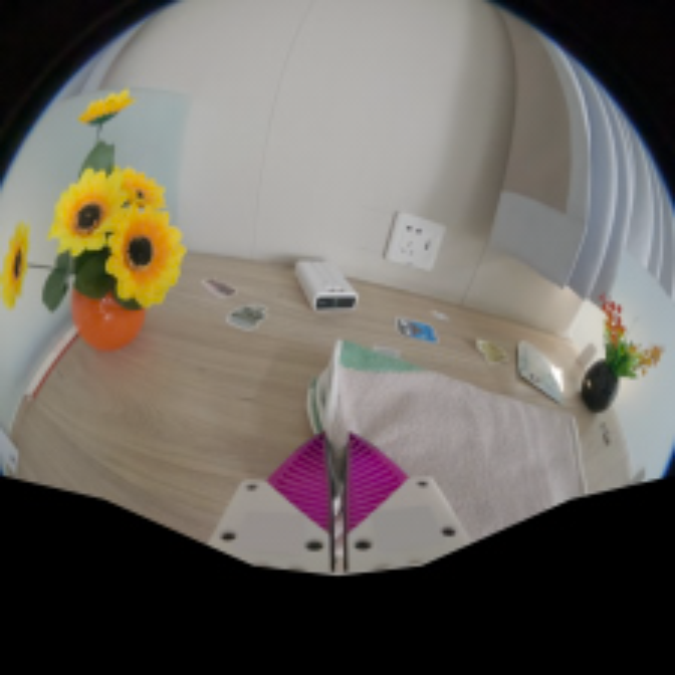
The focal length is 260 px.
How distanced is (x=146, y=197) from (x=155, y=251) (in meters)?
0.085

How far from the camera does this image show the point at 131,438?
0.155 m

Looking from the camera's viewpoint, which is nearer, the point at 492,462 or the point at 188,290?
the point at 492,462

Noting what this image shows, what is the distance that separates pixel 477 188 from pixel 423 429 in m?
0.394

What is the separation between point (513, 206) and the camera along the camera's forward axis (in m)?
0.290

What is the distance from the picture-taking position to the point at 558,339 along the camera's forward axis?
1.693ft

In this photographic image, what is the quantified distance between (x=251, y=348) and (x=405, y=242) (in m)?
0.305

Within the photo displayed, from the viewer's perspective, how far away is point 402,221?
0.397 meters

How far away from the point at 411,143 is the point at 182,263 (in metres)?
0.437

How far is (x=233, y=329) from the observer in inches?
11.60

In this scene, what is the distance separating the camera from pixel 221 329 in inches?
11.40

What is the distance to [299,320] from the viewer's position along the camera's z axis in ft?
1.102

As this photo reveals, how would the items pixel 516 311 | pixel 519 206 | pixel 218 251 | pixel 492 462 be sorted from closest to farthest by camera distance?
pixel 492 462, pixel 519 206, pixel 218 251, pixel 516 311

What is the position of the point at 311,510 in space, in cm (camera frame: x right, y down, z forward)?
(-1.0, 6.4, 8.1)

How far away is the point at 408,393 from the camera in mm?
252

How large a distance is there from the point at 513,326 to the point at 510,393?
24.5 cm

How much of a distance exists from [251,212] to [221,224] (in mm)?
63

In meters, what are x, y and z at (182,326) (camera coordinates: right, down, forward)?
(-0.186, -0.012, 0.277)

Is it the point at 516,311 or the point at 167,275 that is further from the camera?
the point at 516,311

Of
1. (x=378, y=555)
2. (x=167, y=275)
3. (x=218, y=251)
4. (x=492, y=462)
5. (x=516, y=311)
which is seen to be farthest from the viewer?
(x=516, y=311)

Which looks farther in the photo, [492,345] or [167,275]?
[492,345]

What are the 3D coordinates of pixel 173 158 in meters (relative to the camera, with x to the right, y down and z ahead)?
(-0.284, -0.308, 0.302)

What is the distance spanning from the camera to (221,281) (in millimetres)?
375
